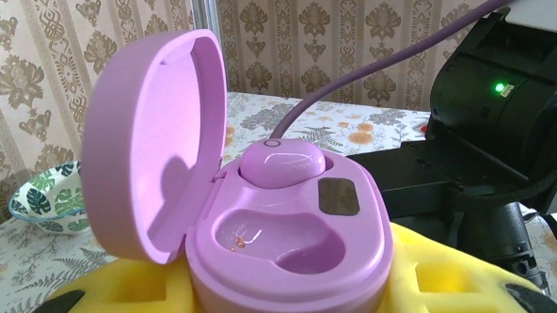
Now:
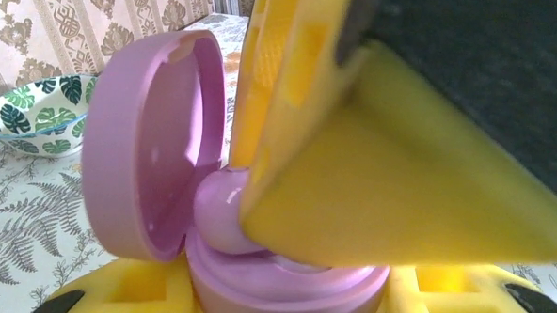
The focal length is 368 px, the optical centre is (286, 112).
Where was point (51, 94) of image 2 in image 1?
[69, 176]
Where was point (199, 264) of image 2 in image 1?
moved
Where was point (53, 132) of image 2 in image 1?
[78, 212]
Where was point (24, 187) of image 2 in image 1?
[50, 263]
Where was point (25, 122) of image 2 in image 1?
[47, 203]
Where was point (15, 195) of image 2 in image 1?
[42, 270]
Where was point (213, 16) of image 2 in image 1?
hidden
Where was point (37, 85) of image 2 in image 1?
[57, 169]
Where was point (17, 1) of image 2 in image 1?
[40, 97]
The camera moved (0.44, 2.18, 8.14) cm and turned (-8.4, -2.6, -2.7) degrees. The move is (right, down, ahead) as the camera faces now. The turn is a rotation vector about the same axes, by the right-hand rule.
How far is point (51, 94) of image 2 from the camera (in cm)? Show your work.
Match in image 1: (69, 176)
Lens distortion: small
Without the rotation = (69, 176) rotated by (8.4, 2.6, 2.7) degrees = (92, 111)
Disparity in x = 92 - 51 = 41 px
Pixels from centre = 92 - 286 = -194 px
Depth = (focal length × move right - pixels from centre × move ahead) / disparity = (368 × 0.44 - (-194) × 8.14) / 41 = (161.92 - (-1579.16)) / 41 = 1741.08 / 41 = 42.5 cm
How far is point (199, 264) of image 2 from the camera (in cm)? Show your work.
Match in image 1: it moved, so can't triangulate
Estimated depth ≈ 6.1 cm
